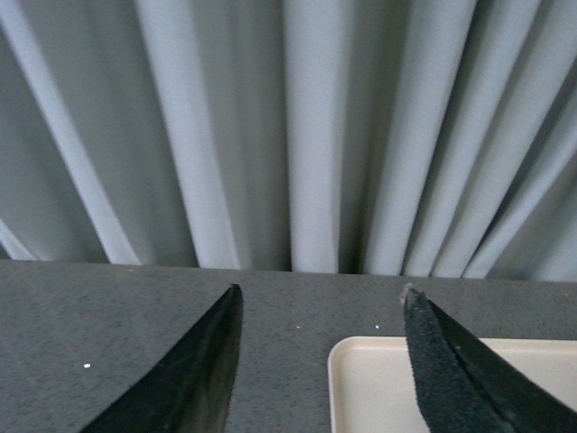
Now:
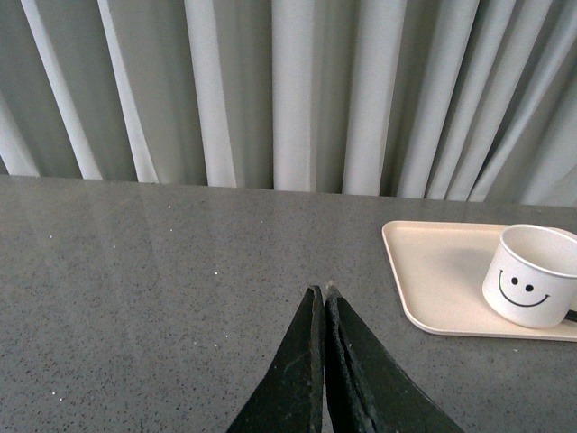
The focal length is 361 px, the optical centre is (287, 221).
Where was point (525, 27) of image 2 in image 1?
[557, 38]
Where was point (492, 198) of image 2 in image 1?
[497, 270]
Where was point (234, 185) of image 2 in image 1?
[137, 259]
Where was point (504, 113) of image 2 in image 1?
[517, 167]
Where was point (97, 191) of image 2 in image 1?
out of view
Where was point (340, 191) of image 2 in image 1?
[288, 258]
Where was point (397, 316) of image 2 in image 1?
out of view
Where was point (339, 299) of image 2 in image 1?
on the gripper
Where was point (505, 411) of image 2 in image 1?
out of view
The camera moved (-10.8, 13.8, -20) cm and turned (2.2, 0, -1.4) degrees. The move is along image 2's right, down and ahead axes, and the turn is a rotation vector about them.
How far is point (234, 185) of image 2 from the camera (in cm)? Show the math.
Same point in image 1: (137, 259)
Lens distortion: small
With the camera's turn undone = (137, 259) rotated by (-2.2, 0, 1.4) degrees = (135, 269)
Disparity in x = 135 − 234 = -99 px
Pixels from centre = 135 − 287 = -152 px
Depth = (focal length × move right − pixels from centre × move ahead) ÷ disparity = (361 × (-10.8) − (-152) × (-20)) ÷ (-99) = (-3898.8 − 3040) ÷ (-99) = -6938.8 ÷ (-99) = 70.1 cm
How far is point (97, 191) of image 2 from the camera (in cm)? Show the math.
Same point in image 1: out of view, so can't triangulate
Estimated depth ≈ 68.0 cm
